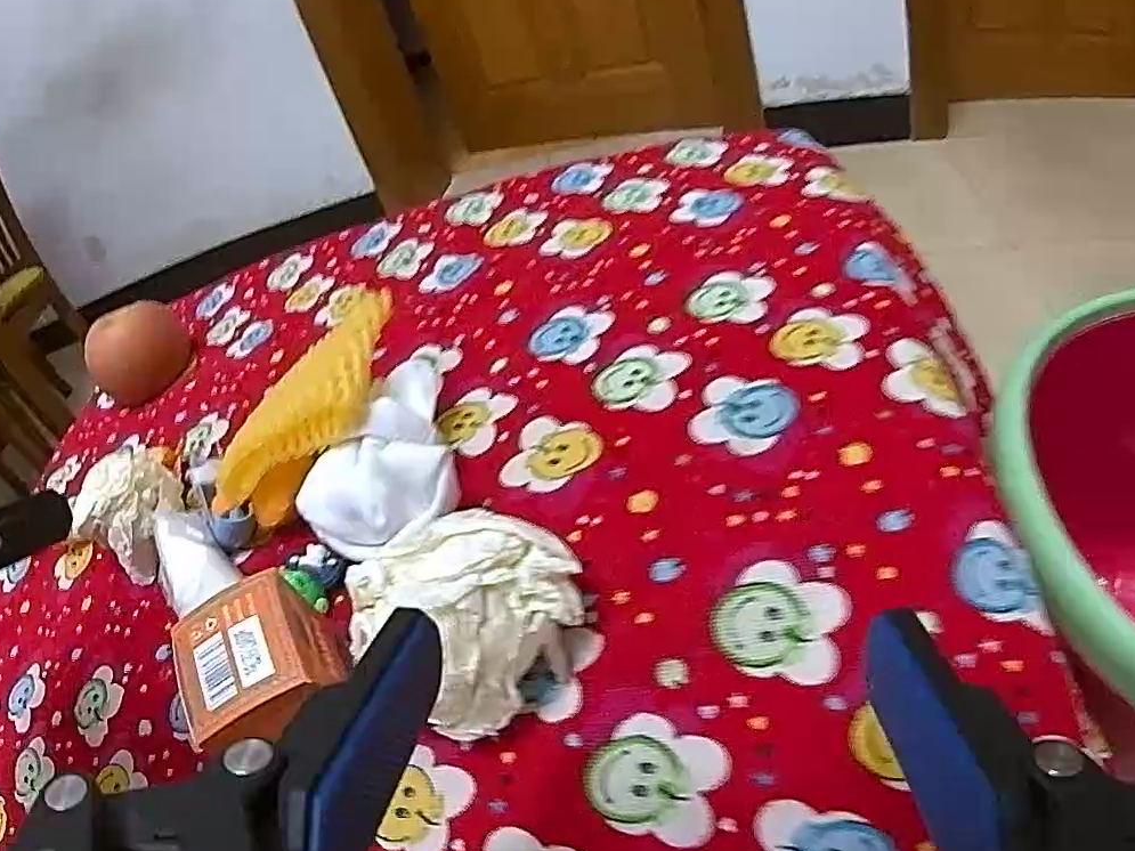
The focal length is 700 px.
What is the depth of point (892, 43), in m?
1.32
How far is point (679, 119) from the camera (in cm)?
169.3
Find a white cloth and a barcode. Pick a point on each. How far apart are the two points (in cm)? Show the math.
White cloth: at (497, 586), depth ≈ 18.6 cm
Barcode: at (212, 658), depth ≈ 16.5 cm
Offset across the image ≈ 8.6 cm
Depth offset = 18.6 - 16.5 = 2.1 cm
Straight-line distance = sqrt(offset across the image^2 + depth offset^2) = sqrt(8.6^2 + 2.1^2) = 8.9 cm
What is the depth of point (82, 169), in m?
1.48
